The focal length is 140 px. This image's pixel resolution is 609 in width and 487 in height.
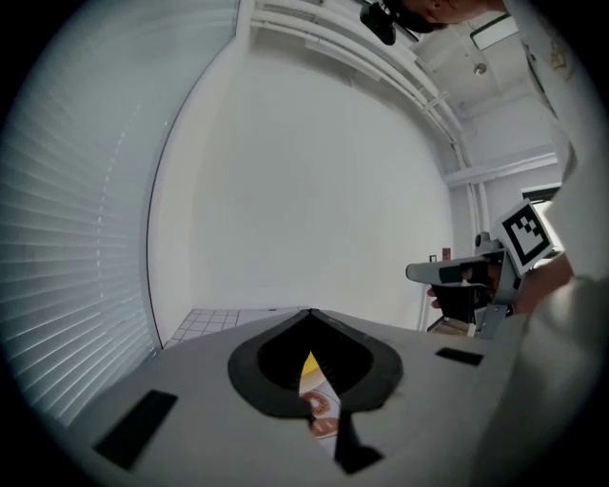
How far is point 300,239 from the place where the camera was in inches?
23.84

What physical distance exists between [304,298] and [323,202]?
444 mm

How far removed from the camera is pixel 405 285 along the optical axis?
91.6cm

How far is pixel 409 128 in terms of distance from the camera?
41.65 inches

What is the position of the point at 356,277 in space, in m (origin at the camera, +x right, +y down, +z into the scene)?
(0.263, 0.183, 0.724)

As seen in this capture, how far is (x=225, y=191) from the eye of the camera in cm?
48.8

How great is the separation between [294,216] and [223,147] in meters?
0.416

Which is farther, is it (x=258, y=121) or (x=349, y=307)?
(x=349, y=307)

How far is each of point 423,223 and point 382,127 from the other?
0.859 meters

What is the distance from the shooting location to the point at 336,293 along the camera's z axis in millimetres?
675

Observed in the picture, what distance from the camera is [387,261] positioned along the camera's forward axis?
826 millimetres

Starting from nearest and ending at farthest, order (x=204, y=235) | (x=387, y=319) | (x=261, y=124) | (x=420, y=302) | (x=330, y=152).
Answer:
(x=204, y=235) → (x=261, y=124) → (x=330, y=152) → (x=387, y=319) → (x=420, y=302)

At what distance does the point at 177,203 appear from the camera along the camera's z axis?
418 mm

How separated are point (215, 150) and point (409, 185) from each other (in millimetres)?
1289

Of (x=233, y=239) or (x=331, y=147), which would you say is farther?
(x=331, y=147)

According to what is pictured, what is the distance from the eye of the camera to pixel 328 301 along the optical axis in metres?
0.658

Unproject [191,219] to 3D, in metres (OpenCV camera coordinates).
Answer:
(-0.423, -0.087, 0.444)
